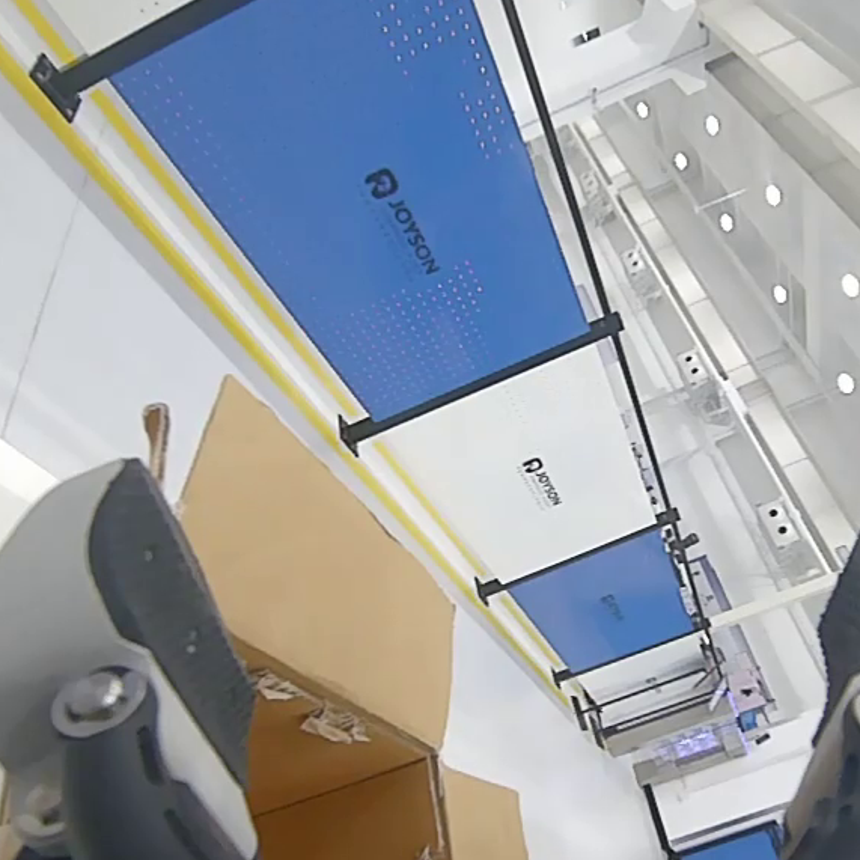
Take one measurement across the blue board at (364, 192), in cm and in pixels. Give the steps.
Real size: about 91.8 cm
Opposite edges: (244, 253), (514, 118)
Apparent size = sqrt((514 - 244)^2 + (253 - 118)^2) = 302 px
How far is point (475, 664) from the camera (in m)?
3.378
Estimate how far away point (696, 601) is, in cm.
434.5
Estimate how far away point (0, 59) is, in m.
1.596
